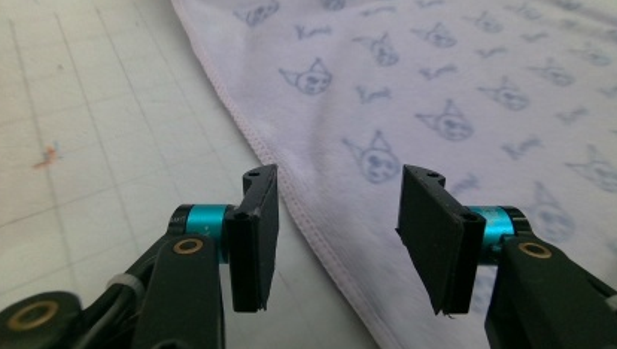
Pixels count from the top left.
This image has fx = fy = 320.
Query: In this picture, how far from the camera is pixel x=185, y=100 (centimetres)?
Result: 15.2 cm
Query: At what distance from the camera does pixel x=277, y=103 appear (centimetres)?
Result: 16.1 cm
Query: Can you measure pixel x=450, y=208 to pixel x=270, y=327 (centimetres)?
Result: 6.9 cm
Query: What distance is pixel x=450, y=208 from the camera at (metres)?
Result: 0.076 m
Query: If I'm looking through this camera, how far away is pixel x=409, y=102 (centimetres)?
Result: 17.8 cm
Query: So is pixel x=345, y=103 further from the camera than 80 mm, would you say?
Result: yep
